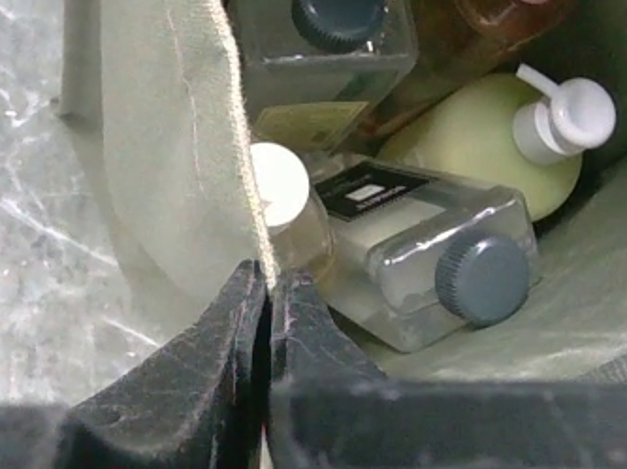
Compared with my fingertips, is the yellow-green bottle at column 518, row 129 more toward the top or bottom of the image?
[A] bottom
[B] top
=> B
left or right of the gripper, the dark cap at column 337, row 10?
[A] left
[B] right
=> B
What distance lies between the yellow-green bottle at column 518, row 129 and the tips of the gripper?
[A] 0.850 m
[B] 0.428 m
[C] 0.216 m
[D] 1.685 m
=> C
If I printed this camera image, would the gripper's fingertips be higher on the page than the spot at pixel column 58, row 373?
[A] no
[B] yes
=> B
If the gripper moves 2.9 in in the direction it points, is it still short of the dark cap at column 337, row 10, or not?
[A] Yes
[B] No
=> A
